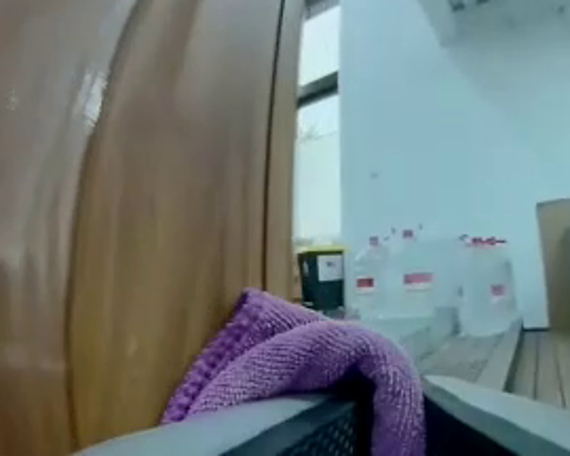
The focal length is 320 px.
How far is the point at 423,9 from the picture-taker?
6.864ft

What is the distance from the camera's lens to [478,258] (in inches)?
56.79

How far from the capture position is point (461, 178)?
2.24 m

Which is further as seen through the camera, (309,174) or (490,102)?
(309,174)

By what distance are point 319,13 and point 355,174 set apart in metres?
2.89

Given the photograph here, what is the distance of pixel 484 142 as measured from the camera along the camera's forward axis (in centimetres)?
212.6

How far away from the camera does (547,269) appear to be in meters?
1.68

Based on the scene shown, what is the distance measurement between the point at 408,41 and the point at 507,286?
2549 millimetres

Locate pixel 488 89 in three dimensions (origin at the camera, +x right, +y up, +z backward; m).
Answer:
(1.614, 1.167, -2.126)

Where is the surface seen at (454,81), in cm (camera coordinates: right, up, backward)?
(141.5, 130.4, -234.4)

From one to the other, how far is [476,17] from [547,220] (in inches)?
77.71

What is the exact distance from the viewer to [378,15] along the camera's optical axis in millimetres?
3007

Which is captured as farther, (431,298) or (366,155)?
(366,155)

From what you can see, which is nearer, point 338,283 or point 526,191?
point 526,191

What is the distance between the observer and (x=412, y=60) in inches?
104.64

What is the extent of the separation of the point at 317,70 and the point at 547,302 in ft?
12.22

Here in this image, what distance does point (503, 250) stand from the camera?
1.51 meters
